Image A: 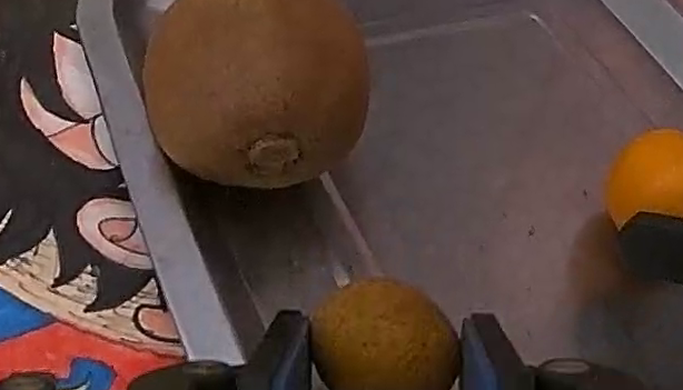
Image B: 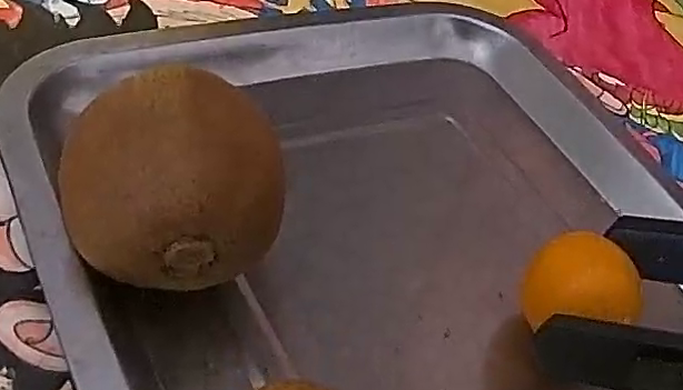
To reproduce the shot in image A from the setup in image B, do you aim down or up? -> down
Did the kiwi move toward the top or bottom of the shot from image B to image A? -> top
